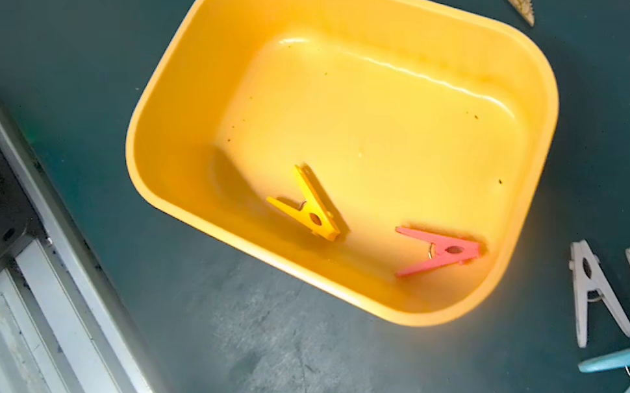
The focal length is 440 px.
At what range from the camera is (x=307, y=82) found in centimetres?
34.9

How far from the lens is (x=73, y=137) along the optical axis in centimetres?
41.9

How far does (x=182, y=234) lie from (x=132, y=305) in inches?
2.25

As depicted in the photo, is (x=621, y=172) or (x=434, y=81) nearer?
(x=621, y=172)

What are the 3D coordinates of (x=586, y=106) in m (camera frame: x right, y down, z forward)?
(0.186, -0.058, 0.264)

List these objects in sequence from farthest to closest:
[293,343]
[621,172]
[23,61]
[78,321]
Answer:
[23,61], [78,321], [293,343], [621,172]

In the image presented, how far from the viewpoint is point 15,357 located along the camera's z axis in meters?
0.38

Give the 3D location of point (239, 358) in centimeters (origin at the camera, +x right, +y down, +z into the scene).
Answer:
(-4.5, 10.1, 31.4)

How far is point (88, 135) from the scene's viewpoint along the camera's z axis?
0.41m

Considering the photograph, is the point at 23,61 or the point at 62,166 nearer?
the point at 62,166

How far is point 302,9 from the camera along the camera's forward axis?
1.093ft

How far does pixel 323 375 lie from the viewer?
28.9cm

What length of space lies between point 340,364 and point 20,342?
0.24m

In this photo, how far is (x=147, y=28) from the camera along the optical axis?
0.43m

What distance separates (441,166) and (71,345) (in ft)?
0.95

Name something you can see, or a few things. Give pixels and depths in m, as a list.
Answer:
- storage box (179, 119): 0.330 m
- yellow clothespin (314, 210): 0.305 m
- red clothespin (438, 250): 0.270 m

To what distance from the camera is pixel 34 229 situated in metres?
0.40

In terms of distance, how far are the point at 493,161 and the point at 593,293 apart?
100mm
